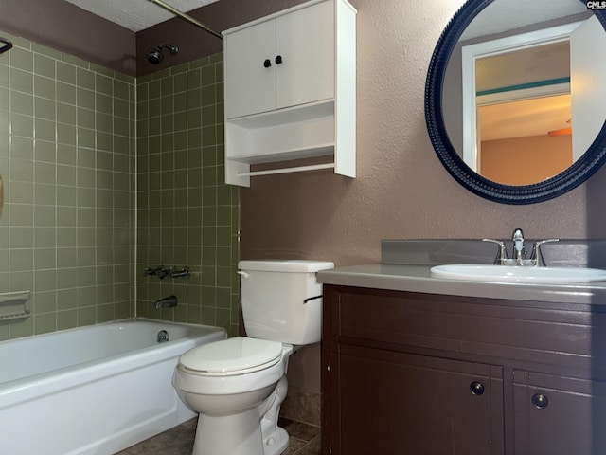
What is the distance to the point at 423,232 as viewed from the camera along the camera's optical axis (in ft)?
6.27

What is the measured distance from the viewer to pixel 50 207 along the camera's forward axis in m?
2.45

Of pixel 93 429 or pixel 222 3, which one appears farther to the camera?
pixel 222 3

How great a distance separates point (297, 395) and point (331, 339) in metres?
0.89

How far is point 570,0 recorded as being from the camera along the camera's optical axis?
1.63 m

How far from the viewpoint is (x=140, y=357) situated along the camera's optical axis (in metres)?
2.03

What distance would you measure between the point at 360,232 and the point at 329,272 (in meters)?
0.58

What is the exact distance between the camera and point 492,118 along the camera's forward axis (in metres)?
1.76

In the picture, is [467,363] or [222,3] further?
[222,3]

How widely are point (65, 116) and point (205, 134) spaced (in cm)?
79

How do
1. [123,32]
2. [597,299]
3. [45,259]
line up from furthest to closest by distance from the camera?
[123,32] > [45,259] > [597,299]

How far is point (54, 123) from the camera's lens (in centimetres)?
248

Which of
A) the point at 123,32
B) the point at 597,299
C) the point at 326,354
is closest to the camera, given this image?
the point at 597,299

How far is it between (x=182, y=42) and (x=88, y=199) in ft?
3.64

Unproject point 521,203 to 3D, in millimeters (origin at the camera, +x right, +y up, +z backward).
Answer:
(828, 92, -1689)

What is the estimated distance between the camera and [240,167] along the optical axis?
239 cm

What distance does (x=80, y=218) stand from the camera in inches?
102

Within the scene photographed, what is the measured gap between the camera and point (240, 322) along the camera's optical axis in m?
2.49

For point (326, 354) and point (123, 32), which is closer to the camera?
point (326, 354)

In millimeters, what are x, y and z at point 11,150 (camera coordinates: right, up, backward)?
(-1497, 397, -2291)

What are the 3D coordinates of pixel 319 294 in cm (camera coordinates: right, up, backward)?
(7, -30, -198)

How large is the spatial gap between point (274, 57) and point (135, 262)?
1.62 metres

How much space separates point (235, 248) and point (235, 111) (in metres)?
0.75
